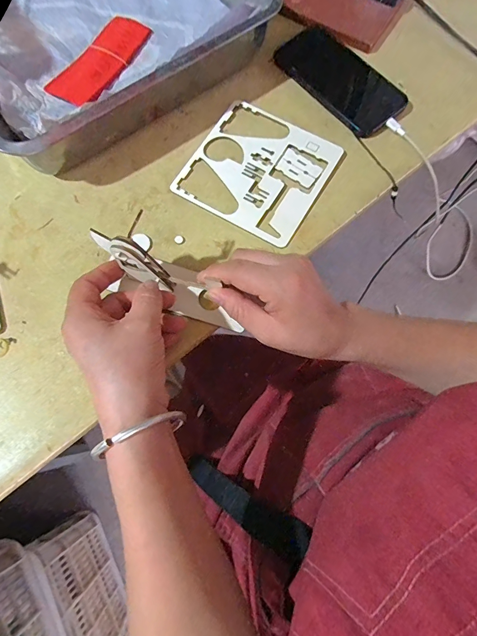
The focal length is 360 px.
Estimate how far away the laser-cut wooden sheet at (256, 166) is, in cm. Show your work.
Opposite edges: (202, 141), (316, 201)
True span ≈ 14.2 cm
Span in pixels = √((316 - 202)² + (201 - 141)²) = 129 px
Distance from the camera = focal length × true span / span in pixels = 360 × 14.2 / 129 = 39.6 cm
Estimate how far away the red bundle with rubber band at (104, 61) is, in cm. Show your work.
Opposite edges: (141, 22), (63, 101)
True span ≈ 13.0 cm
Span in pixels = √((141 - 63)² + (101 - 22)²) = 111 px
Distance from the camera = focal length × true span / span in pixels = 360 × 13.0 / 111 = 42.2 cm
